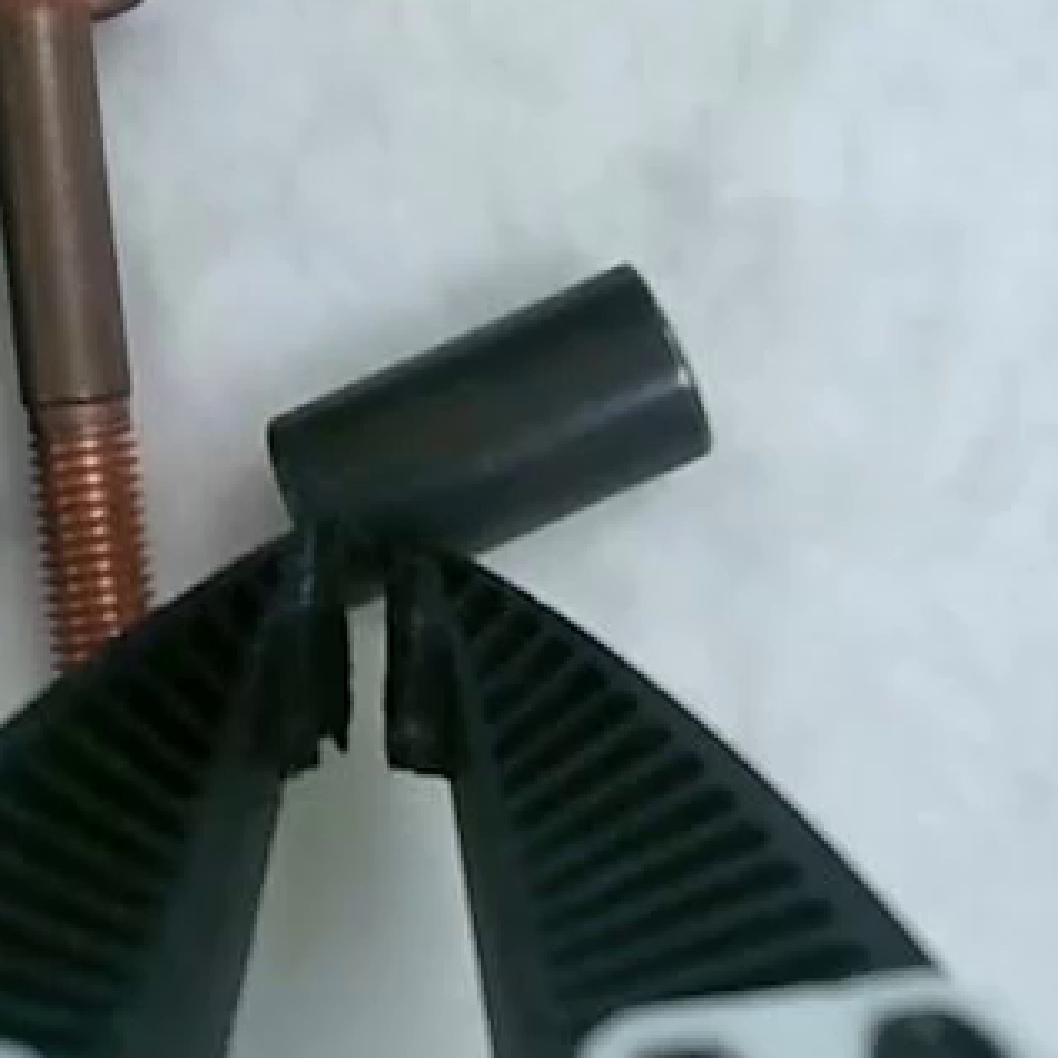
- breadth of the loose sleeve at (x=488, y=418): 0.017 metres.
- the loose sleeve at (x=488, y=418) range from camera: 0.120 metres.
